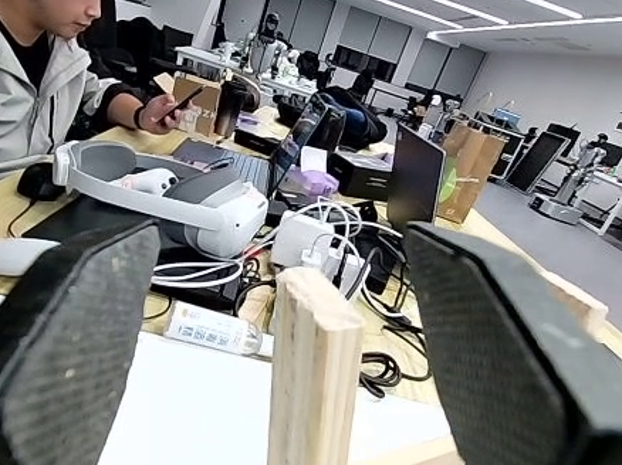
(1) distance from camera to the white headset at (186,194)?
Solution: 0.520 m from the camera.
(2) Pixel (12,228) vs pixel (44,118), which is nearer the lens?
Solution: Closer: pixel (12,228)
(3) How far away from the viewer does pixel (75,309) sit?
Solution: 0.062 m.
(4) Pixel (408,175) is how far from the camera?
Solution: That's 0.949 m.
